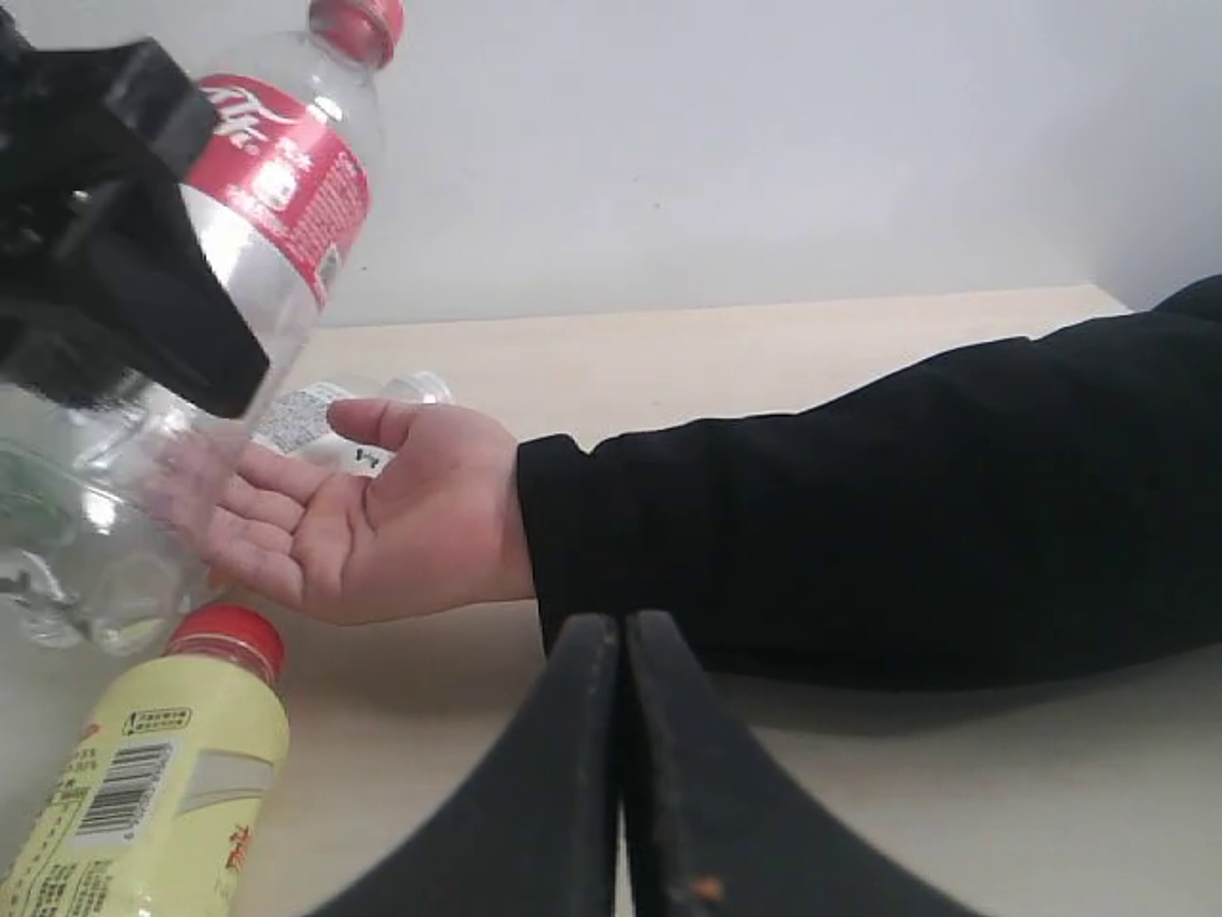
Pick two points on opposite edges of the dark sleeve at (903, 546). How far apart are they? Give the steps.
Actual span ≈ 10.7 cm
Endpoints: (865, 385), (937, 686)
Span in pixels = √((937 − 865)² + (686 − 385)²) = 309 px
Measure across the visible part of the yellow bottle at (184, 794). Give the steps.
Actual span ≈ 5.8 cm
Endpoints: (80, 739), (251, 830)
Span in pixels = √((251 − 80)² + (830 − 739)²) = 194 px
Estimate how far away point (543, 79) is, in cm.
61.5
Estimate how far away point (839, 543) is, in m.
0.299
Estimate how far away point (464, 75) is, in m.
0.611
